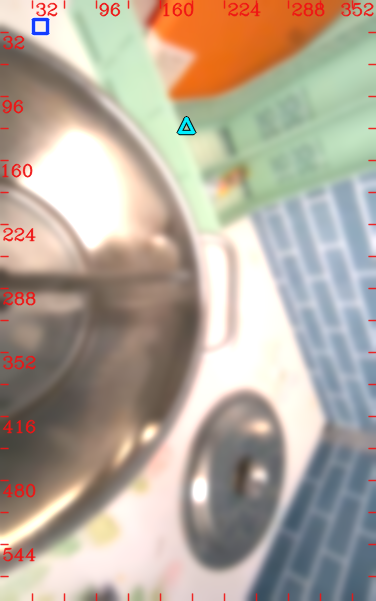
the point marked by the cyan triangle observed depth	45cm
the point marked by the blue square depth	32cm
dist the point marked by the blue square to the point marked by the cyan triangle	21cm
